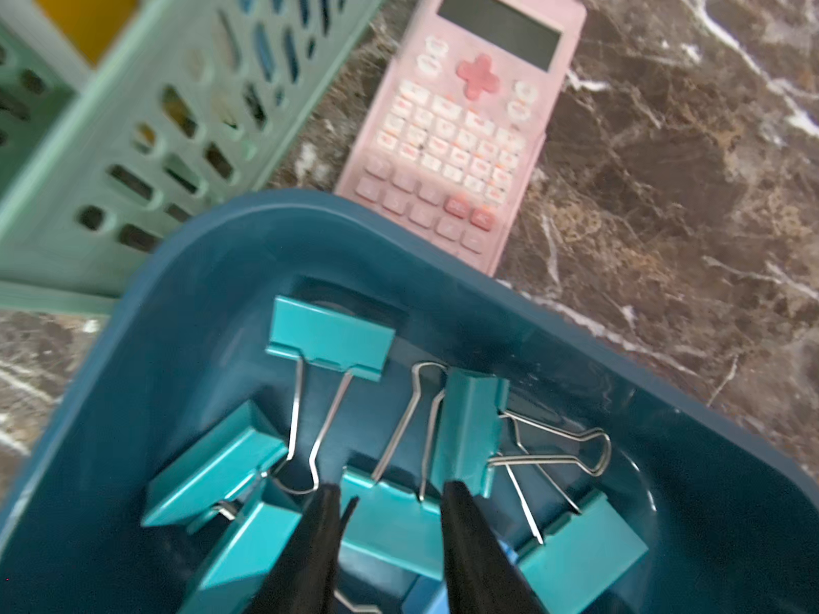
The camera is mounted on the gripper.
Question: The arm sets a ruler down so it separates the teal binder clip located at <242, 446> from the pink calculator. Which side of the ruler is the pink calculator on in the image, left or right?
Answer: Right

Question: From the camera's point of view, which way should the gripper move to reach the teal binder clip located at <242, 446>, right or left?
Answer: Left

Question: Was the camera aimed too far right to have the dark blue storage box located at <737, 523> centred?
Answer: No

